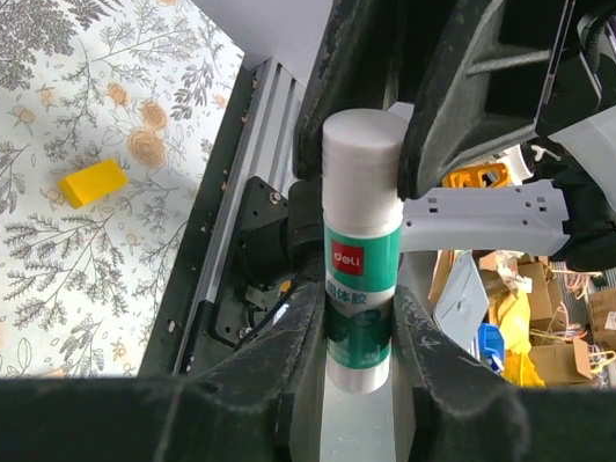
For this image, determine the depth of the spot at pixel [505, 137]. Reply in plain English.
The distance between the lens and the spot at pixel [505, 137] is 14.3 cm.
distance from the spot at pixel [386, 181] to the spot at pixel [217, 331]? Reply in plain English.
The distance of the spot at pixel [386, 181] from the spot at pixel [217, 331] is about 39.3 cm.
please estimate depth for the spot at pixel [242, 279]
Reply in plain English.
The camera depth at the spot at pixel [242, 279] is 51.8 cm.
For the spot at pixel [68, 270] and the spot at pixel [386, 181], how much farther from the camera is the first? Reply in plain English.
The front-to-back separation from the spot at pixel [386, 181] back to the spot at pixel [68, 270] is 29.4 cm.
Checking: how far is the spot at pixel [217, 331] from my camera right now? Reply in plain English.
Relative to the camera, the spot at pixel [217, 331] sits at a depth of 47.4 cm.
